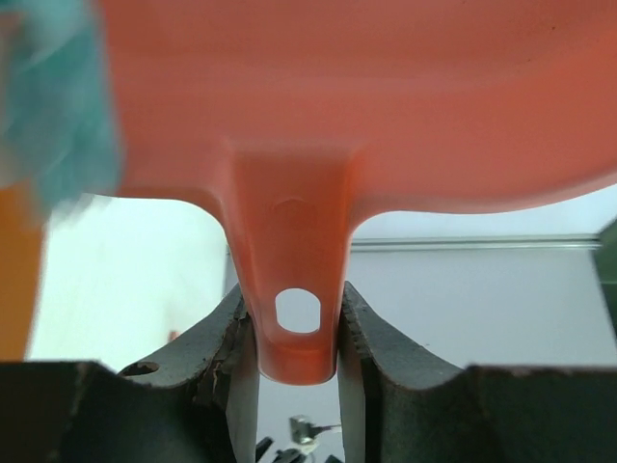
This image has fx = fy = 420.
Out of the surface at (246, 312) and the surface at (572, 293), closest to the camera is the surface at (246, 312).
From the lens, the surface at (396, 365) is about 2.9 inches away.
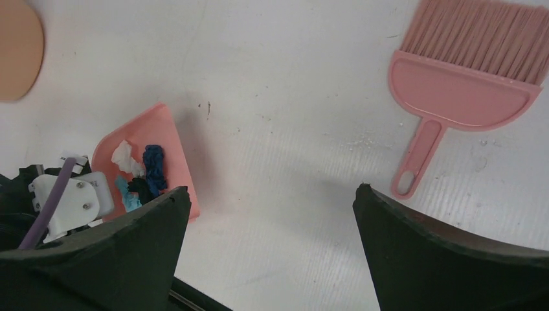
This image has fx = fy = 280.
Out of the surface at (432, 148) and the surface at (421, 228), closest to the camera is the surface at (421, 228).
From the lens, the surface at (198, 98) is about 14.8 inches away.
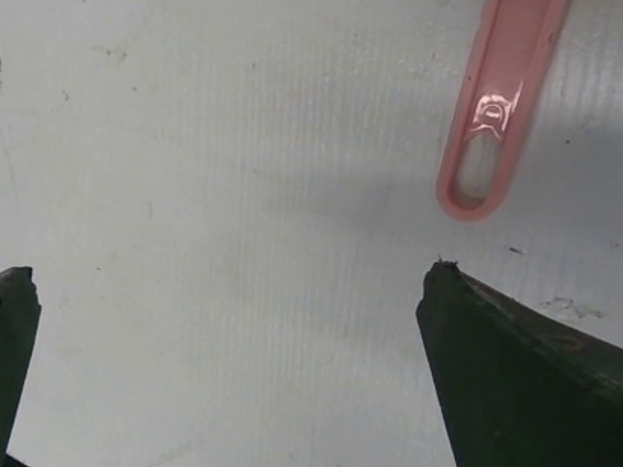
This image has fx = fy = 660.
Out of the surface at (9, 134) and the surface at (608, 67), closest to the camera is the surface at (608, 67).
From the lens, the surface at (352, 40) is about 9.1 inches away.
